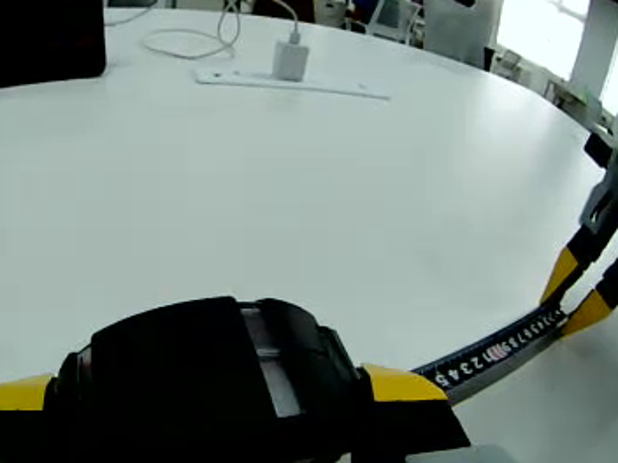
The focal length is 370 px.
Of point (276, 21) and the black tape measure case at (206, 409), which has the smaller depth?
1. the black tape measure case at (206, 409)
2. point (276, 21)
Answer:
1
What's the depth to point (137, 39)?
1. 281 millimeters
2. 952 millimeters
3. 517 millimeters
Answer:
3
How big is the depth gap between point (434, 128) and point (14, 241)?
1. 326 millimeters
2. 160 millimeters
3. 229 millimeters
4. 112 millimeters
Answer:
1
Is point (81, 104) less than 700 millimeters out from the lens?
1. No
2. Yes
Answer:
2
Tell me the distance from the viewpoint to point (257, 204).
1. 255 millimeters
2. 127 millimeters
Answer:
1
Compute the depth of point (13, 123) in camera coordinates.
1. 167 millimeters
2. 249 millimeters
Answer:
2
How far do you reckon the black tape measure case at (206, 409) is from point (276, 21)?
1. 4401 millimeters
2. 2133 millimeters
3. 9082 millimeters
4. 1033 millimeters
Answer:
4
Can you estimate how far point (434, 128) is from point (13, 123)?
1. 510 millimeters
2. 347 millimeters
Answer:
1
